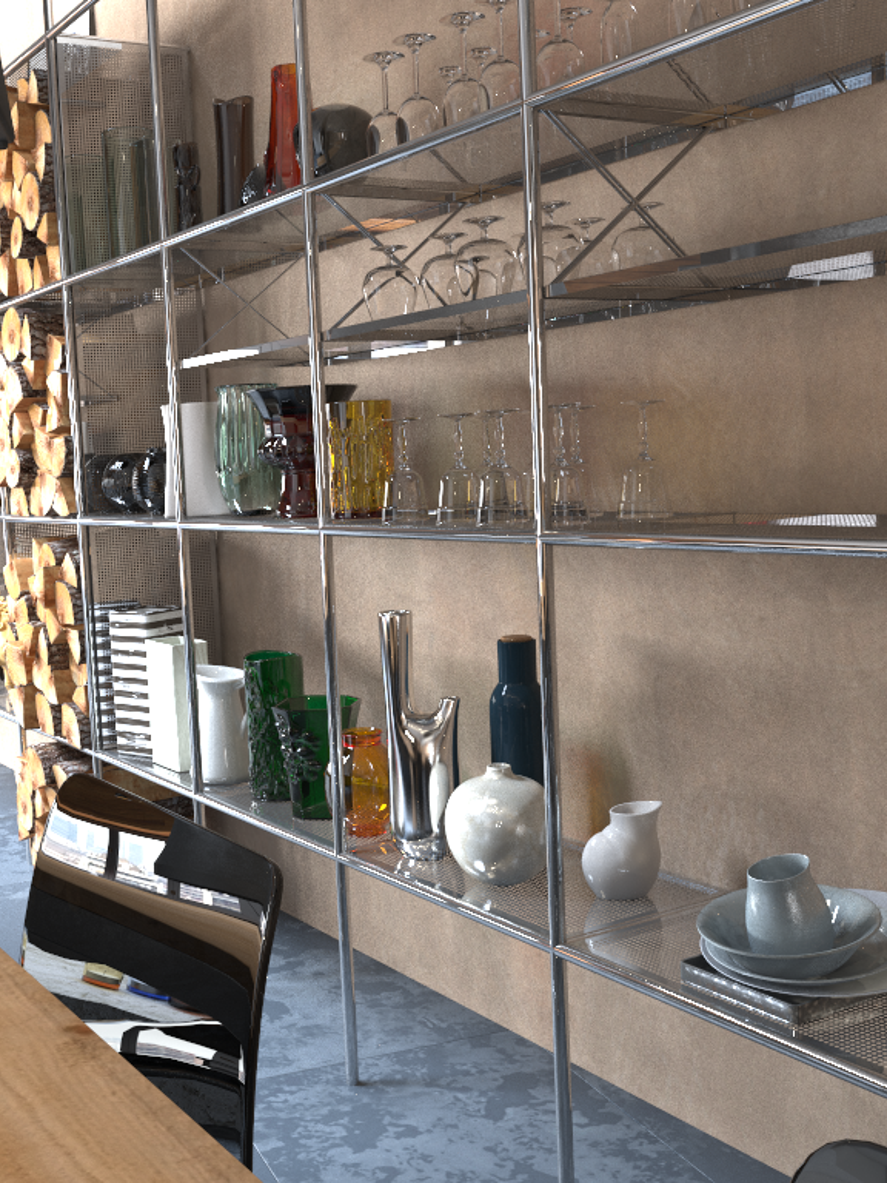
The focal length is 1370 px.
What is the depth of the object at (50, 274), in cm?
356.5
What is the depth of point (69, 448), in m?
3.358
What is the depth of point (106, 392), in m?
3.361
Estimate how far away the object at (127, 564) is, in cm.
346.4
